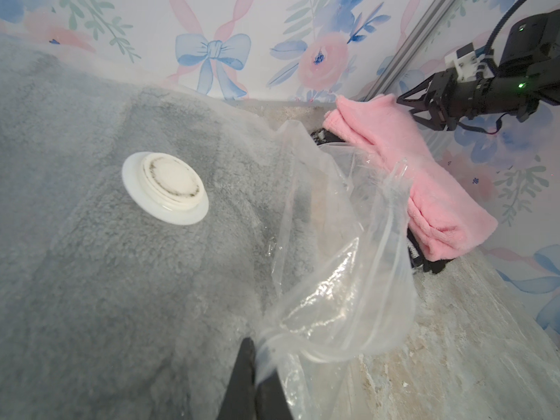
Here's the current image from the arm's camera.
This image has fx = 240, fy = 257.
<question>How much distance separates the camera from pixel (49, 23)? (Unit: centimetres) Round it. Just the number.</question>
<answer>29</answer>
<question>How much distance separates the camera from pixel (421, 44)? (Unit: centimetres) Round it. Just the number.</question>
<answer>64</answer>
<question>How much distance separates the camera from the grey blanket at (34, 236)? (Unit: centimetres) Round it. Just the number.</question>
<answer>10</answer>
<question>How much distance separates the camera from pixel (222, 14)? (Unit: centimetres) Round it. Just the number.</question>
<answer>39</answer>
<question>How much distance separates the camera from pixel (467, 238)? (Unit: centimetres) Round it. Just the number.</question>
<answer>41</answer>
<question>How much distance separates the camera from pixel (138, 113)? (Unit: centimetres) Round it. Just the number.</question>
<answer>17</answer>
